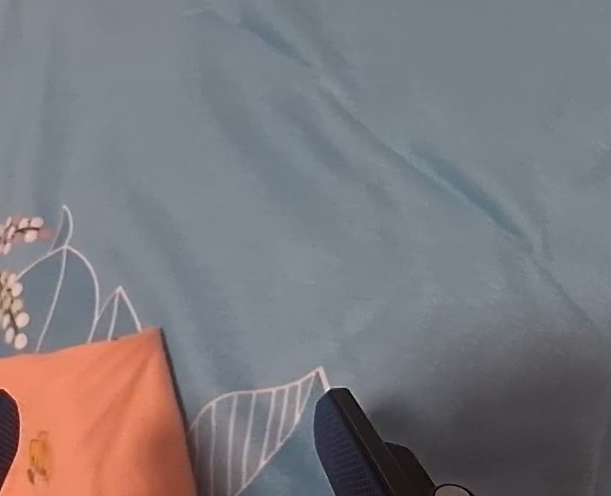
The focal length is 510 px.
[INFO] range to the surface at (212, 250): 212 millimeters
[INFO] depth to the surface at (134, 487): 154 millimeters
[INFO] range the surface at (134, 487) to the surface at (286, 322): 79 millimeters
